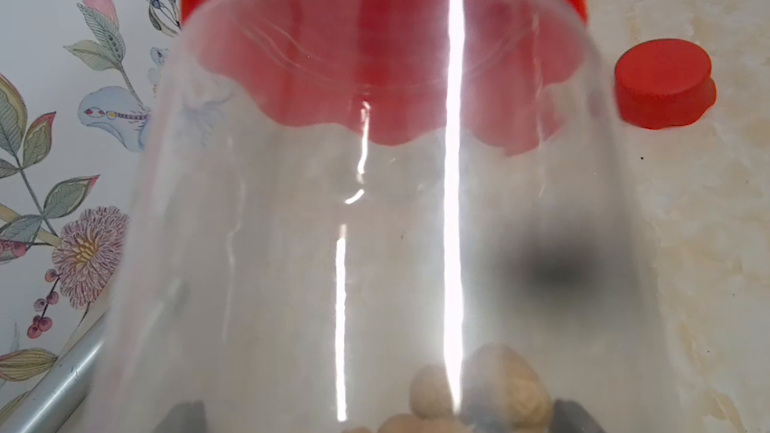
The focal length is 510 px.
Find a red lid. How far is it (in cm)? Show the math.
Position in the image: (662, 70)
Endpoints: (659, 39), (670, 126)
Apparent size = √((670 - 659)² + (126 - 39)²) = 88 px
Physical size ≈ 6.9 cm
Distance from the camera = focal length × physical size / apparent size = 510 × 6.9 / 88 = 40.0 cm
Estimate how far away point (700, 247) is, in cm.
31.8
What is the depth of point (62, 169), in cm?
46.5
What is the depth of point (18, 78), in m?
0.44
